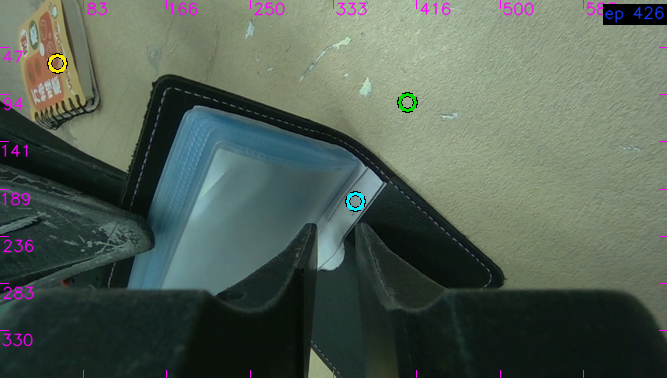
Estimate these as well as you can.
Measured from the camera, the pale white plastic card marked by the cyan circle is 0.151 m away.
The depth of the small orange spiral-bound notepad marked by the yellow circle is 0.254 m.
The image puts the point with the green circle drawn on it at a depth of 0.134 m.
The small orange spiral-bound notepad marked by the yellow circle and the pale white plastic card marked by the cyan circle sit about 0.263 m from each other.
